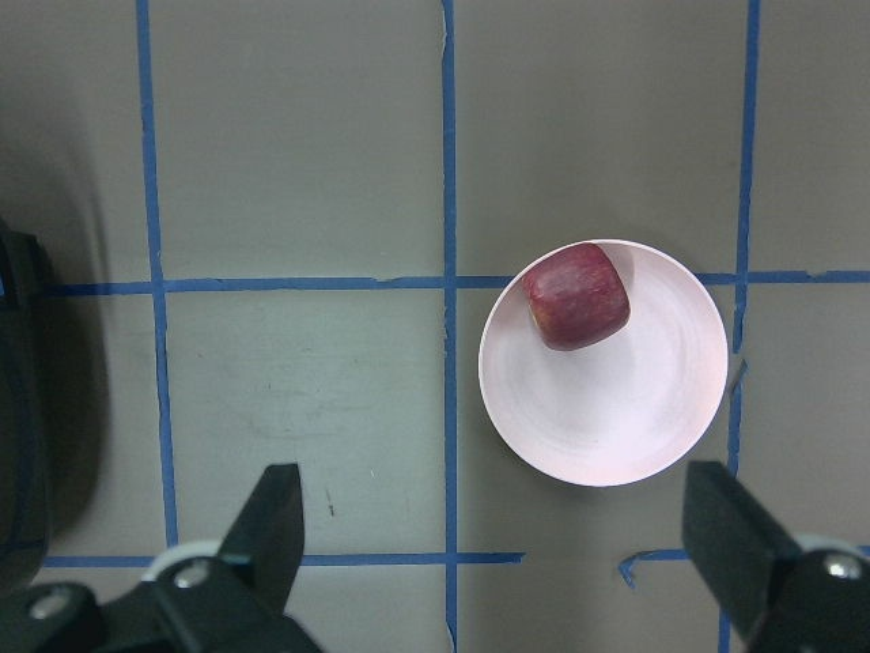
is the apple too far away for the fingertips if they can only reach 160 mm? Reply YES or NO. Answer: YES.
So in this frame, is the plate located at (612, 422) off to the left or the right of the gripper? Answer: right
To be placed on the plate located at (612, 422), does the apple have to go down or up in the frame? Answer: down
